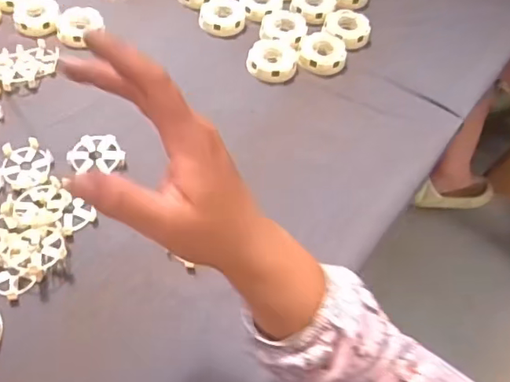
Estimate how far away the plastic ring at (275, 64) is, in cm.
72.8
